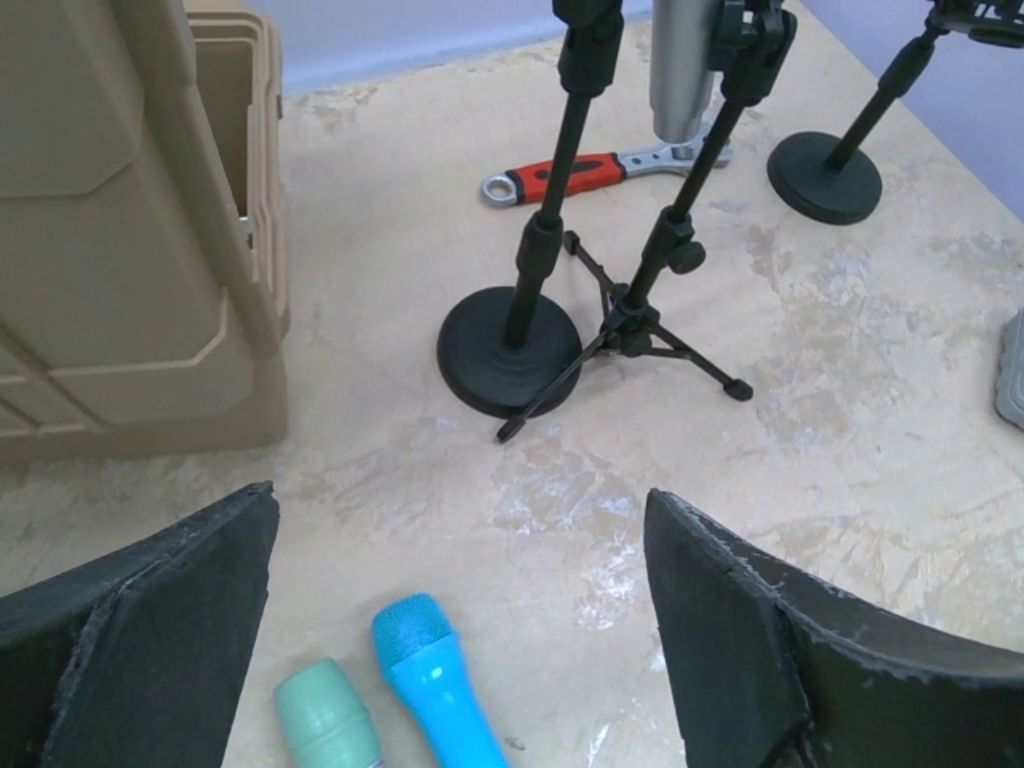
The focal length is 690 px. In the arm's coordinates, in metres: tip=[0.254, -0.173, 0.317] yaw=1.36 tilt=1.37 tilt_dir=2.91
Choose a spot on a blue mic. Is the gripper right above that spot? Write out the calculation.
Blue mic: at (420, 655)
Spot straight below the gripper: (427, 676)
Offset right in the image ≈ -0.004 m
Offset up in the image ≈ 0.010 m
Image right, in the arm's axes = (cos(yaw), sin(yaw)) = (cos(1.36), sin(1.36)) = (0.209, 0.978)
Image up, in the arm's axes = (-sin(yaw), cos(yaw)) = (-0.978, 0.209)
Move = offset right × image right + offset up × image up = -0.004 × (0.209, 0.978) + 0.010 × (-0.978, 0.209) = (-0.011, -0.002) m
Target = tip + move = (0.254, -0.173) + (-0.011, -0.002) = (0.243, -0.175) m
Length of the move = √((-0.011)² + (-0.002)²) = 0.011 m
Lined up (within 0.02 m)? 0.011 < 0.02, so yes
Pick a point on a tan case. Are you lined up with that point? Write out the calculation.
Tan case: at (47, 247)
Spot straight below the gripper: (427, 676)
Offset right in the image ≈ -0.100 m
Offset up in the image ≈ 0.055 m
Image right, in the arm's axes = (cos(yaw), sin(yaw)) = (cos(1.36), sin(1.36)) = (0.209, 0.978)
Image up, in the arm's axes = (-sin(yaw), cos(yaw)) = (-0.978, 0.209)
Move = offset right × image right + offset up × image up = -0.100 × (0.209, 0.978) + 0.055 × (-0.978, 0.209) = (-0.075, -0.086) m
Target = tip + move = (0.254, -0.173) + (-0.075, -0.086) = (0.179, -0.259) m
Length of the move = √((-0.075)² + (-0.086)²) = 0.114 m
Lined up (within 0.02 m)? 0.114 ≥ 0.02, so no
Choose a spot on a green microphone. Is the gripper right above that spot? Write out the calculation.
Green microphone: at (320, 708)
Spot straight below the gripper: (427, 676)
Offset right in the image ≈ -0.055 m
Offset up in the image ≈ -0.017 m
Image right, in the arm's axes = (cos(yaw), sin(yaw)) = (cos(1.36), sin(1.36)) = (0.209, 0.978)
Image up, in the arm's axes = (-sin(yaw), cos(yaw)) = (-0.978, 0.209)
Move = offset right × image right + offset up × image up = -0.055 × (0.209, 0.978) + (-0.017) × (-0.978, 0.209) = (0.005, -0.057) m
Target = tip + move = (0.254, -0.173) + (0.005, -0.057) = (0.259, -0.230) m
Length of the move = √(0.005² + (-0.057)²) = 0.057 m
Lined up (within 0.02 m)? 0.057 ≥ 0.02, so no
